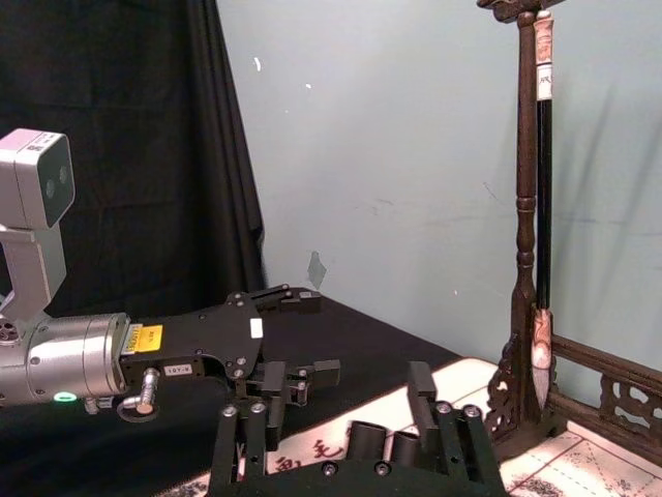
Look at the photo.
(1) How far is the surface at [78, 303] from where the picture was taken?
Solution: 73.3 cm
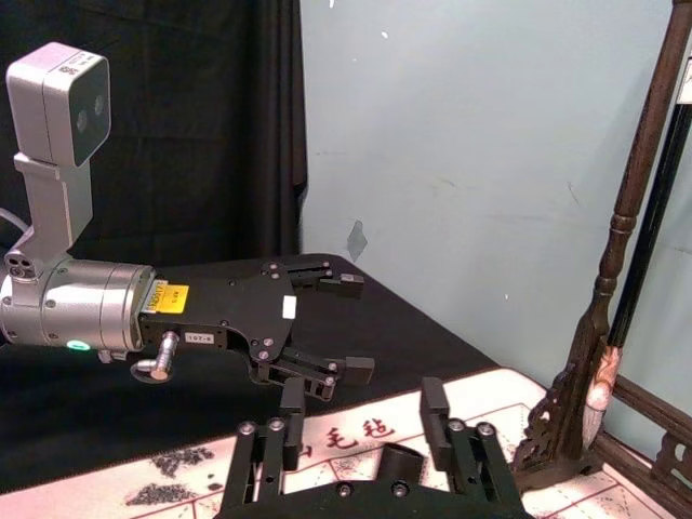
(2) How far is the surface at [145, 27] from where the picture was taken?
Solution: 67.7 cm
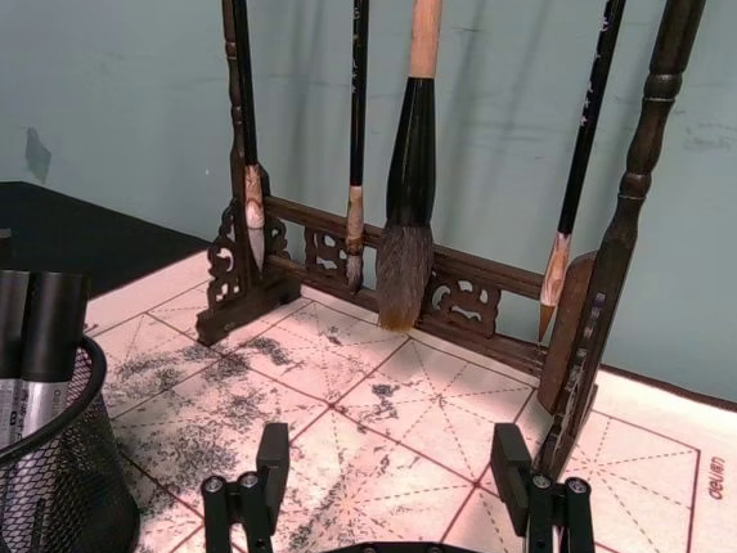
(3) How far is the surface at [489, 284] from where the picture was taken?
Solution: 27.5 cm
